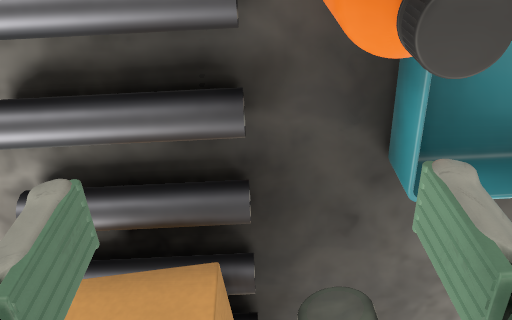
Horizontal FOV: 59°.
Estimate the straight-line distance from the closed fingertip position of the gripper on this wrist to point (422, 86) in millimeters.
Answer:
158

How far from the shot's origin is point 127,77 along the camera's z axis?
29.7 cm

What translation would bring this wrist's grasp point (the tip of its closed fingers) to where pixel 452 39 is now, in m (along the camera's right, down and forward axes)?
(0.059, -0.048, -0.002)

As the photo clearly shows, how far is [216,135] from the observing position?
28.5 cm

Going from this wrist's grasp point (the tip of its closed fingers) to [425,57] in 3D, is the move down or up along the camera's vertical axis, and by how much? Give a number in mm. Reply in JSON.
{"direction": "up", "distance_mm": 43}

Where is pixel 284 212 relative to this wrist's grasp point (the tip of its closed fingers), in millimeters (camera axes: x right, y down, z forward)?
(23, 28, 220)

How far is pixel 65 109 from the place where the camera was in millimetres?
278

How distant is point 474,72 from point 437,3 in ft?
0.084

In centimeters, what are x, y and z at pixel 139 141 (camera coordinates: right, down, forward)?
(-7.3, -1.2, 28.8)

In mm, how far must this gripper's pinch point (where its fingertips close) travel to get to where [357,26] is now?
89

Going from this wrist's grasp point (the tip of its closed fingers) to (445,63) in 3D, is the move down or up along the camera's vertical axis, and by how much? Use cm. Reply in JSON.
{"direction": "up", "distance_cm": 4.2}

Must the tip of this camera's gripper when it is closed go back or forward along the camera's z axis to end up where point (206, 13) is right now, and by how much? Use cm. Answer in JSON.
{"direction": "forward", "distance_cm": 10.8}

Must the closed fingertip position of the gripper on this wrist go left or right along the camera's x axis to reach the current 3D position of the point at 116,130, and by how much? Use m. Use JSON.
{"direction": "left", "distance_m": 0.084}

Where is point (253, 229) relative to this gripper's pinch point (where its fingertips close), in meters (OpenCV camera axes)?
(-0.001, 0.043, 0.228)

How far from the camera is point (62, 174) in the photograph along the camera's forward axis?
1.095 ft

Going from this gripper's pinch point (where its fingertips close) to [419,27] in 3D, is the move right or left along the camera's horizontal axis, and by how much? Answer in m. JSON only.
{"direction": "right", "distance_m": 0.048}

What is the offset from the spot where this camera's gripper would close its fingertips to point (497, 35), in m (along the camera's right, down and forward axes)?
(0.072, -0.049, -0.002)

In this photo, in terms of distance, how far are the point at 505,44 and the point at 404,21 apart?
0.030 m

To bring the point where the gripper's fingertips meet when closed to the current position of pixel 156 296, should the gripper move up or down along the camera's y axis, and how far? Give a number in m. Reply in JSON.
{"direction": "down", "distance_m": 0.081}

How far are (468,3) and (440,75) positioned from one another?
0.071ft
